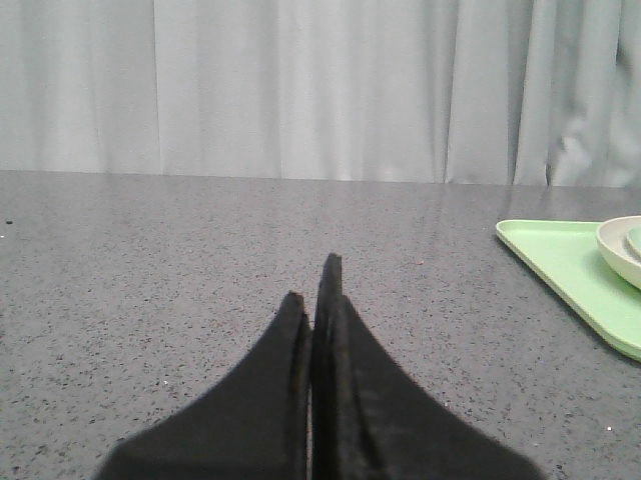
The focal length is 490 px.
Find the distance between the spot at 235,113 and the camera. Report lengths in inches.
28.8 in.
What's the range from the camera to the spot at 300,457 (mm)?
66 mm.
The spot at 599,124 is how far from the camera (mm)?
759 mm.
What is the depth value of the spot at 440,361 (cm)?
29.9 cm.
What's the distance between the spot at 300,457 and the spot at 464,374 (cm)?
24.6 cm.
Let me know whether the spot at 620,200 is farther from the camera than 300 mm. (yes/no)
Yes.
